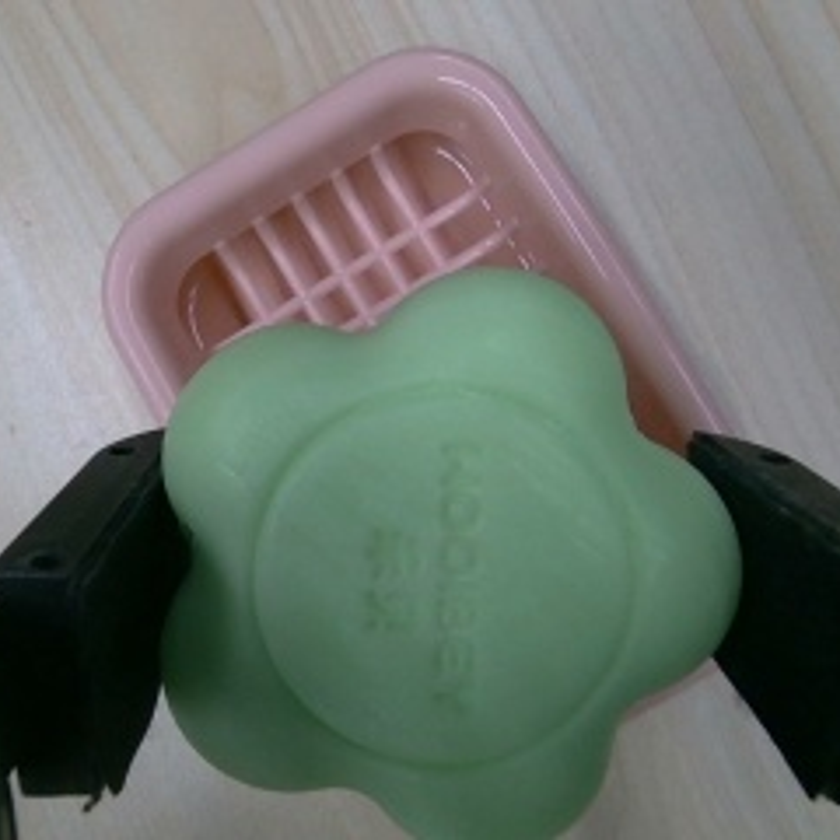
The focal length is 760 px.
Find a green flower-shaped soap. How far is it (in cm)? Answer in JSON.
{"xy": [460, 582], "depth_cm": 6.9}
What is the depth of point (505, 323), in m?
0.070
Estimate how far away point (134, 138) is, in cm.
17.0
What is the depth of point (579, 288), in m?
0.134
